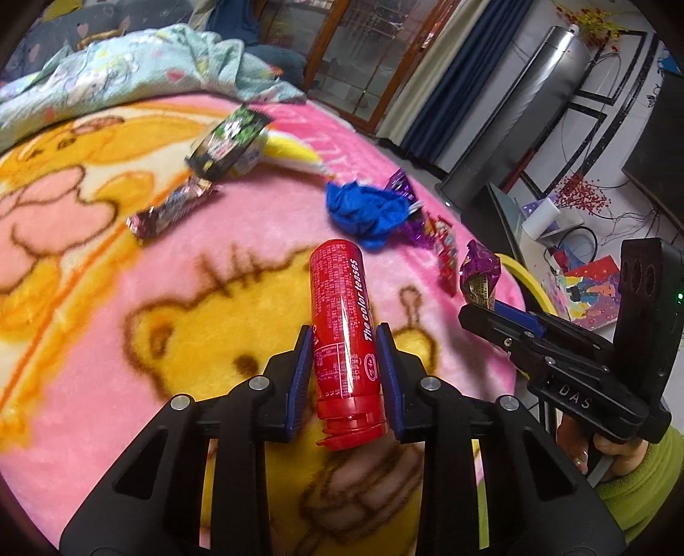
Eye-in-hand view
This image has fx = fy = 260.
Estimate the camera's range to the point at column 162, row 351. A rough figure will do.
approximately 11 cm

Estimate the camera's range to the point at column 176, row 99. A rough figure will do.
approximately 27 cm

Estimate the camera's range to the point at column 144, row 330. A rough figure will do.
approximately 11 cm

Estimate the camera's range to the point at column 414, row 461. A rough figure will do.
approximately 12 cm

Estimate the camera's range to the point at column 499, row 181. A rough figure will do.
approximately 167 cm

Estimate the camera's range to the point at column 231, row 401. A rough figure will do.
approximately 7 cm

